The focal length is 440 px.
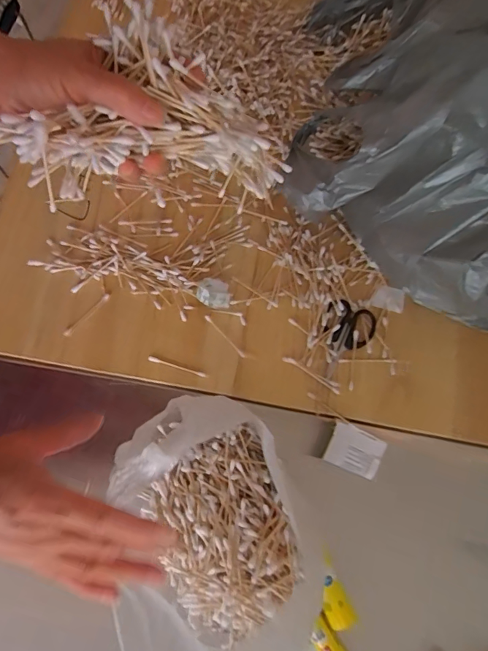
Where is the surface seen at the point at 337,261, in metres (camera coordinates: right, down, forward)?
(0.119, -0.084, 0.574)

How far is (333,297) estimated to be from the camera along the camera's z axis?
55.2 cm

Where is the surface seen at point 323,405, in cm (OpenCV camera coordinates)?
(9.2, 9.2, 53.4)

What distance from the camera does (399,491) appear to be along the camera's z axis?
57.6cm

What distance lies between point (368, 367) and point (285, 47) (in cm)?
47.8

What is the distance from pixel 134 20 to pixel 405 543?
23.64 inches

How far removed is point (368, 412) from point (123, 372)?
29.2cm

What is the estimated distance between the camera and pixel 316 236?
0.58 meters

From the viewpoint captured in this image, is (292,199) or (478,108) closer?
(478,108)

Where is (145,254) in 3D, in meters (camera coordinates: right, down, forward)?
(-0.128, -0.092, 0.557)

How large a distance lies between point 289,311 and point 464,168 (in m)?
0.24

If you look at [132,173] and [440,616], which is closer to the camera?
[132,173]

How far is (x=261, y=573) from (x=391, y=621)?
0.771 feet

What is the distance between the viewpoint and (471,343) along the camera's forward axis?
58.3 centimetres

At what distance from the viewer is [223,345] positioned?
0.55 m

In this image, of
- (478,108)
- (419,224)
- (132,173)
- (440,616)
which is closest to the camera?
(132,173)

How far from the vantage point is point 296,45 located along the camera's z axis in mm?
630

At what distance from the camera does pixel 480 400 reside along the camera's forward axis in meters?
0.59

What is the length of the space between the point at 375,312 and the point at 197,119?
1.191 feet

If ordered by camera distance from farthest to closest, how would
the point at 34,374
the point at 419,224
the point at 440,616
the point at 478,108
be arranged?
the point at 34,374 > the point at 440,616 > the point at 419,224 > the point at 478,108

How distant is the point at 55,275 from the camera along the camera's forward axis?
1.809 ft

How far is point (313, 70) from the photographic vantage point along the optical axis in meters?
0.63

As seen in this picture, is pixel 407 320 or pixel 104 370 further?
pixel 407 320
